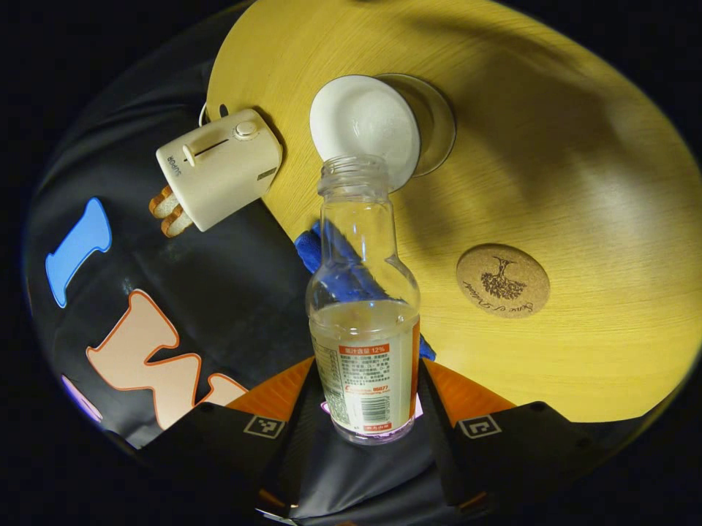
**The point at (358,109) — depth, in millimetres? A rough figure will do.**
137

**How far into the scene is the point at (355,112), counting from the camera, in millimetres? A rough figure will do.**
140

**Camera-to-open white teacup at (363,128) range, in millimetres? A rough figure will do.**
149

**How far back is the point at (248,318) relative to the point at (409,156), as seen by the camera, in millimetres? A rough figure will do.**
319

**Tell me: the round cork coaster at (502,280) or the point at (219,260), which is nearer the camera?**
round cork coaster at (502,280)

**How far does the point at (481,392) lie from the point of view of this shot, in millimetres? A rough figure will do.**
82

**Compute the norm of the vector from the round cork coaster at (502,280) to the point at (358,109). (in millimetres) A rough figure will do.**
204

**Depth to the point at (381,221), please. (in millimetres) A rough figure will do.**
102

